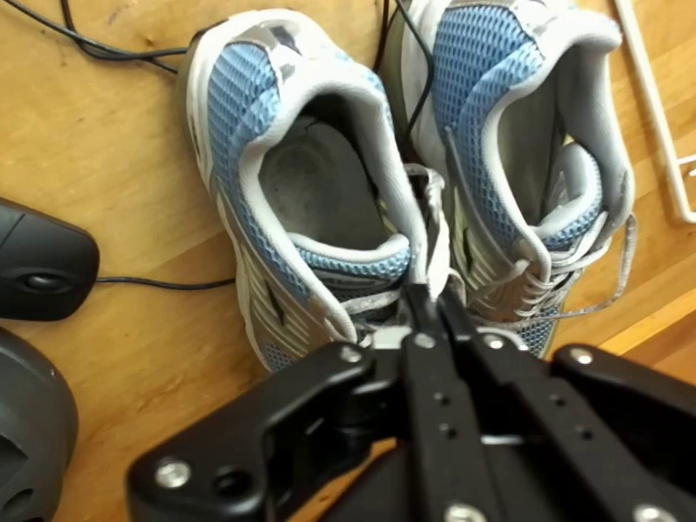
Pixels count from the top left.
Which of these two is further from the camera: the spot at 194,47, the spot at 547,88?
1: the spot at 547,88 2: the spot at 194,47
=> 1
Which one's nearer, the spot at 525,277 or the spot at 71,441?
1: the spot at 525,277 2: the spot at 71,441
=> 1
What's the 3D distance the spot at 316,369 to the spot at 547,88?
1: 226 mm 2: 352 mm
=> 1
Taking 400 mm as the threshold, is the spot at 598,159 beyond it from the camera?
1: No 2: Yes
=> 1
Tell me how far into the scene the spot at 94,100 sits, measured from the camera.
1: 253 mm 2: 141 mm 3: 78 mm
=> 1
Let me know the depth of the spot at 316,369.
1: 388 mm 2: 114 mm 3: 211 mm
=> 2
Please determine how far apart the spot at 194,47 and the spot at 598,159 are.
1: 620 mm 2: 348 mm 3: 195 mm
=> 3
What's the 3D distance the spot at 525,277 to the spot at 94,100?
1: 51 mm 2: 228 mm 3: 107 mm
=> 2
